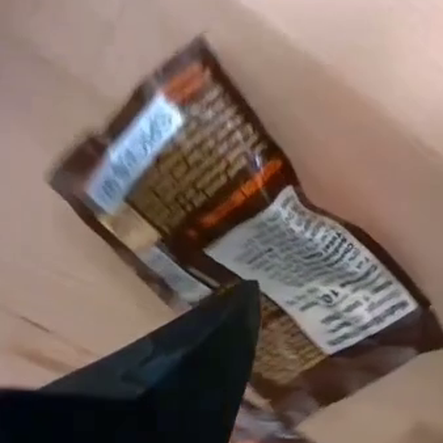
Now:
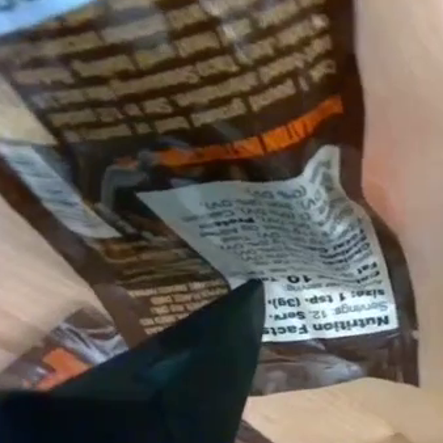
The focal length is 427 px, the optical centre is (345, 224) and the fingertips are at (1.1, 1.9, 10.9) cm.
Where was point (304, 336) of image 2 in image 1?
[358, 338]
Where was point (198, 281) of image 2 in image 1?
[272, 320]
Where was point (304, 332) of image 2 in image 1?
[356, 335]
